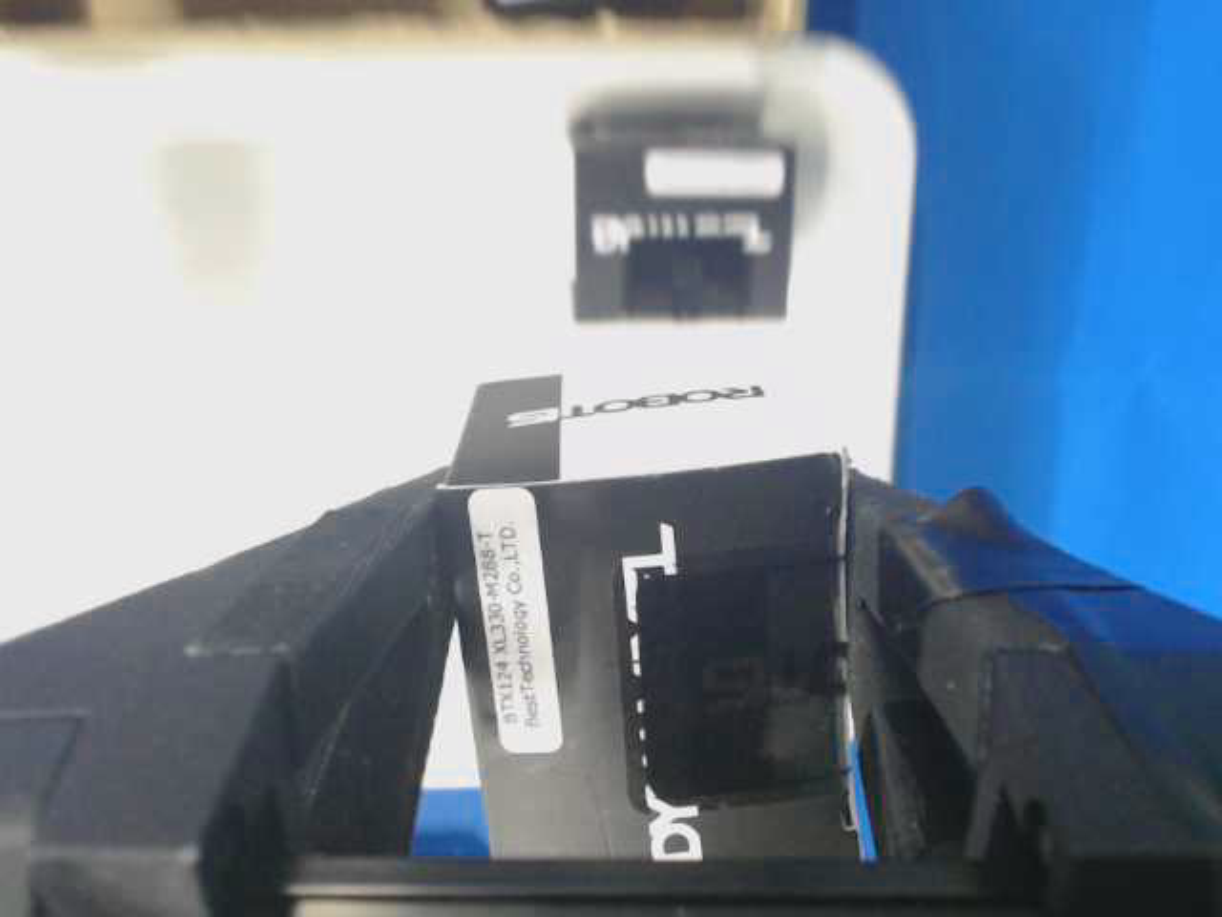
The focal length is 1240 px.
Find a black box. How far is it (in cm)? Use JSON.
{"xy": [652, 597], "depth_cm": 14.4}
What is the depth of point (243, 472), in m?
0.386
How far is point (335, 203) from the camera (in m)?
0.360
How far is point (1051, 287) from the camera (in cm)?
37.7
